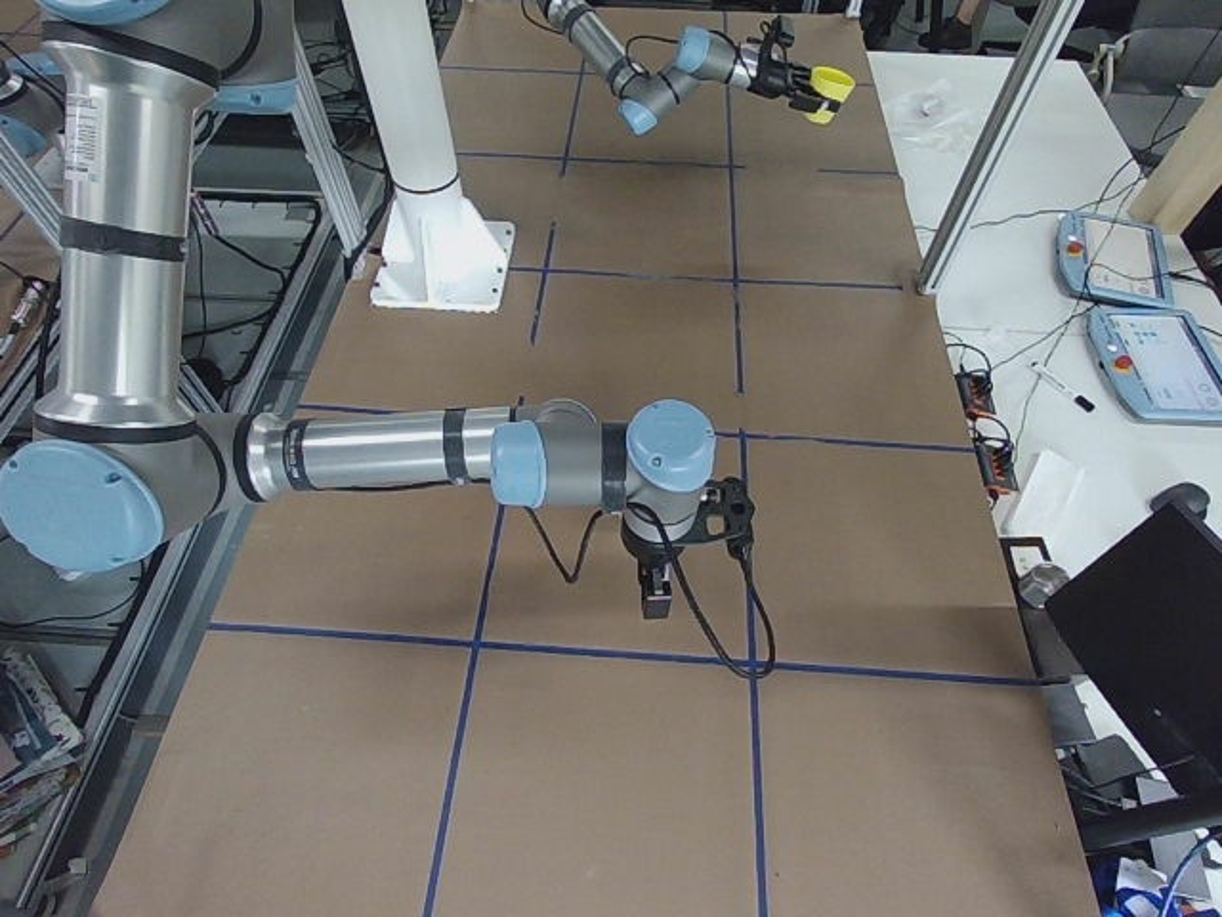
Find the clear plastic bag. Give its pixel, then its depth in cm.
(925, 113), 196.0 cm
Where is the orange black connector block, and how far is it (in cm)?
(993, 444), 129.4 cm
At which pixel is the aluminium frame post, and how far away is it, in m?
(1047, 31), 1.016 m
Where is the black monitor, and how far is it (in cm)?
(1146, 614), 82.3 cm
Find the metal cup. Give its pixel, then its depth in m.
(1041, 579), 1.098 m
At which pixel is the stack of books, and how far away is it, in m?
(39, 747), 1.511 m
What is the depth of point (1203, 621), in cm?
75.6
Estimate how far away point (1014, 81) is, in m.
1.09
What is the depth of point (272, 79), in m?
0.66
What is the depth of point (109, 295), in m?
0.56
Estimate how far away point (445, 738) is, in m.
0.95
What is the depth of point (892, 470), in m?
1.20
